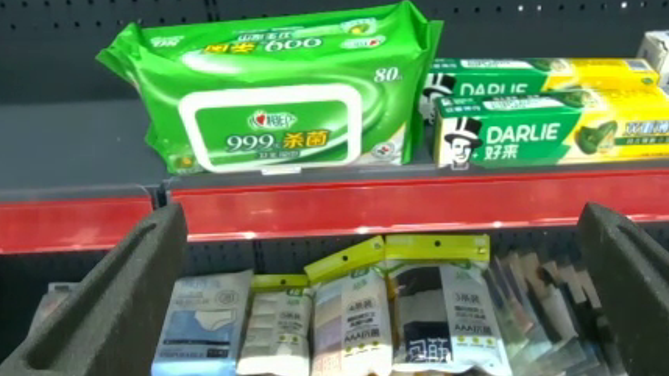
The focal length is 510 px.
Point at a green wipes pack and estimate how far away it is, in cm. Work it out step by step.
Pixel: (284, 92)
Opposite edges: (145, 104), (423, 80)
Span in the image = √((423 - 145)² + (104 - 80)²) = 279 px
True span ≈ 18.0 cm
Distance = focal length · true span / span in the image = 510 · 18.0 / 279 = 32.9 cm
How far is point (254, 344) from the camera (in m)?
0.752
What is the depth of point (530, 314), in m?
0.828
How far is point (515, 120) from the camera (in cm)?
37.6
